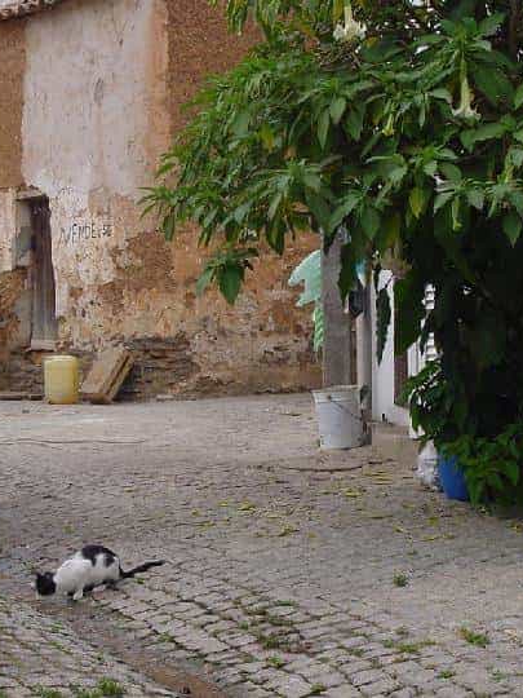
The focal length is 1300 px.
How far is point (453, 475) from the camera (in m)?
8.570
